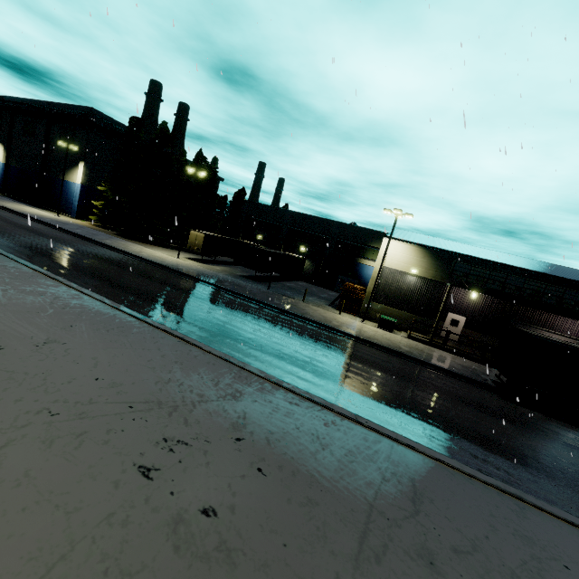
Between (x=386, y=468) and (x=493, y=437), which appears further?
(x=493, y=437)

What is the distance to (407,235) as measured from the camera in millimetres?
30594

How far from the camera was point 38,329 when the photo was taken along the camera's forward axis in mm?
1308

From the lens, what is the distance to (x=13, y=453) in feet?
2.33

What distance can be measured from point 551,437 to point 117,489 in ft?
58.7

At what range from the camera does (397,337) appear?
22.8 meters

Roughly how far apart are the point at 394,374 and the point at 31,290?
15.7m

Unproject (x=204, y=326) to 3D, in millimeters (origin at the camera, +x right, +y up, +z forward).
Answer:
(-4264, -1827, 14438)

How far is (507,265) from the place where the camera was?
2333 centimetres

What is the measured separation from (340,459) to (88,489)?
29.3 inches

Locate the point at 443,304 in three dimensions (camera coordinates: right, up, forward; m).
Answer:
(12.53, -1.21, 23.52)

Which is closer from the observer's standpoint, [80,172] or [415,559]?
[415,559]

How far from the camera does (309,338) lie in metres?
17.2

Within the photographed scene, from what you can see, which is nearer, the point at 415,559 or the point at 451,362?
the point at 415,559

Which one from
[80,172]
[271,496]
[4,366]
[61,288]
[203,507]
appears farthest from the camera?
[80,172]

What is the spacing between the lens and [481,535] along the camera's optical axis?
0.86m

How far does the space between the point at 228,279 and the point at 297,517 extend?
91.7ft

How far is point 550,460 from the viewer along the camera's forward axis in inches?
419

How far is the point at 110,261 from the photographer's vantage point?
2270 centimetres

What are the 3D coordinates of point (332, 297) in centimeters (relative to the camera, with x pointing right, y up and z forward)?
(549, -98, 3697)

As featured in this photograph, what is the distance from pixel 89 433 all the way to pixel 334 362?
14.3 m

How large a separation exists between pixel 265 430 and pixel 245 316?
17.3m

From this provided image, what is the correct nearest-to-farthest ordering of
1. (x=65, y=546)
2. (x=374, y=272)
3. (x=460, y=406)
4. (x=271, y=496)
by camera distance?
(x=65, y=546) → (x=271, y=496) → (x=460, y=406) → (x=374, y=272)
